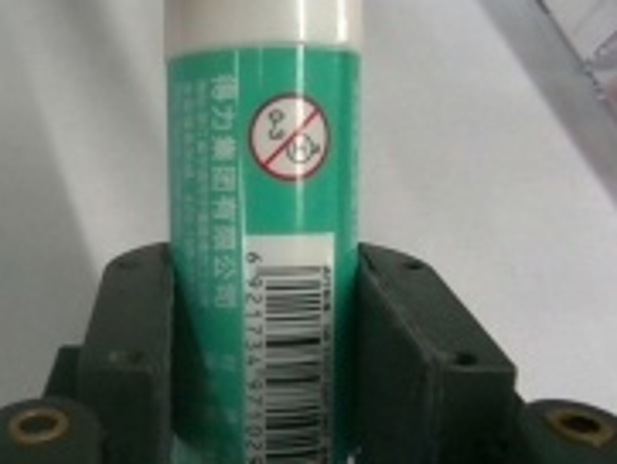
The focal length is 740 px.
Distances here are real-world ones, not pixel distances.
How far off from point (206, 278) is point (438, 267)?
4.71 inches

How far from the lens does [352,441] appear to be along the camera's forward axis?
91 millimetres

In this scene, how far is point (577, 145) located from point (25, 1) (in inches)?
6.67

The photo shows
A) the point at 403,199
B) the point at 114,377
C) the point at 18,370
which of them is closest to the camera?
the point at 114,377

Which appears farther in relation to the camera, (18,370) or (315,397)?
(18,370)

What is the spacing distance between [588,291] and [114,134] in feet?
0.437

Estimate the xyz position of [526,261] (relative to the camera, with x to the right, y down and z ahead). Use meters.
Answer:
(0.057, 0.008, 0.210)

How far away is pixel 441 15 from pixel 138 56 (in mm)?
109

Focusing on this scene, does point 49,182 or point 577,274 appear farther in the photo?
point 577,274

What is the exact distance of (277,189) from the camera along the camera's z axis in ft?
0.272

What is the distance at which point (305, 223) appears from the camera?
8.4 centimetres

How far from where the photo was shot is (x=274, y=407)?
8.4 cm

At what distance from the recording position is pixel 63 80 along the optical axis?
0.178 m

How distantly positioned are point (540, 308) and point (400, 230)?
42 mm

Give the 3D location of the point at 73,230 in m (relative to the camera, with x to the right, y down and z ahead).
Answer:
(-0.052, 0.000, 0.158)

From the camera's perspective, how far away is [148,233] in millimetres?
166

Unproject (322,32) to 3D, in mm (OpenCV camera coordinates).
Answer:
(1, -22, 83)

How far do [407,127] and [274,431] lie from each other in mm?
147

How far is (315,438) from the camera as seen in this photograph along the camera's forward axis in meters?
0.086

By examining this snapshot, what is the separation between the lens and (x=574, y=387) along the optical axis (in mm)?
194

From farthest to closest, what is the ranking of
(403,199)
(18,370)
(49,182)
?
1. (403,199)
2. (49,182)
3. (18,370)

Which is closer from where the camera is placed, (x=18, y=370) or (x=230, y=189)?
(x=230, y=189)

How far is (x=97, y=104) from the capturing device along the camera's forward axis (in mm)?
178
